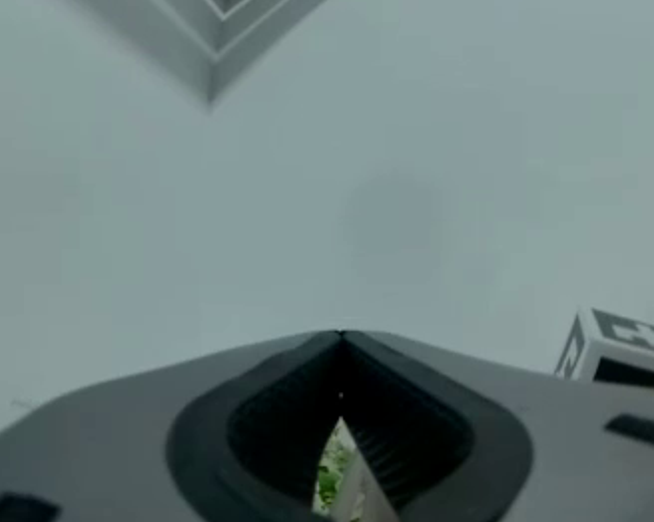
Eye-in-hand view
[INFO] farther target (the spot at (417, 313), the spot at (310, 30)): The spot at (310, 30).
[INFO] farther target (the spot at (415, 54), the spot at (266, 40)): The spot at (266, 40).
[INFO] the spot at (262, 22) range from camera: 69 centimeters.
